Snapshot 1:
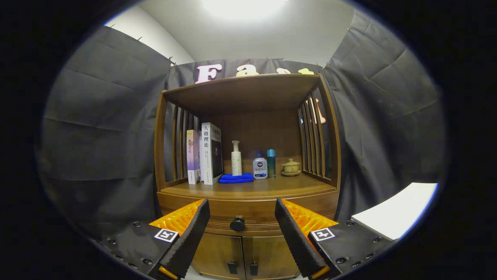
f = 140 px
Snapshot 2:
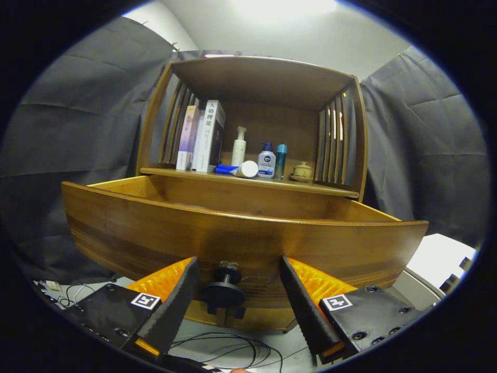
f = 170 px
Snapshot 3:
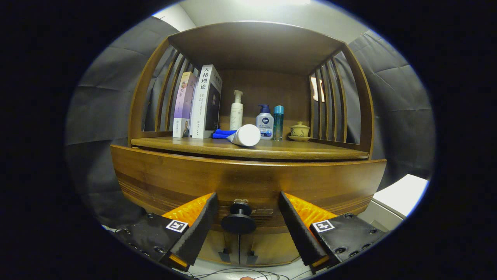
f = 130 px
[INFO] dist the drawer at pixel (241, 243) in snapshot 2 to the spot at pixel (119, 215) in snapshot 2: 131 millimeters
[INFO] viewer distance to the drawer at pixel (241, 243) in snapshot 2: 138 millimeters
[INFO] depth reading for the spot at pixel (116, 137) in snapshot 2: 691 millimeters
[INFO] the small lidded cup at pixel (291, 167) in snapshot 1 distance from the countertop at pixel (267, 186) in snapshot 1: 192 millimeters
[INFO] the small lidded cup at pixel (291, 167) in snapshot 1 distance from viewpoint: 579 millimeters
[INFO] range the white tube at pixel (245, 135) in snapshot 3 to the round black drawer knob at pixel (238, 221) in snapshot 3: 144 millimeters
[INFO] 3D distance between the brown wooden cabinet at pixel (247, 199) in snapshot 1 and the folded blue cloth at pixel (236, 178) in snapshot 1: 200 millimeters
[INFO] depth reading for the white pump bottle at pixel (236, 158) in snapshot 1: 599 millimeters
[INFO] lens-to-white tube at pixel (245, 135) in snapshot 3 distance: 204 millimeters
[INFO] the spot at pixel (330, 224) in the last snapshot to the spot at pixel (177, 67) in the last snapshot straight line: 555 millimeters
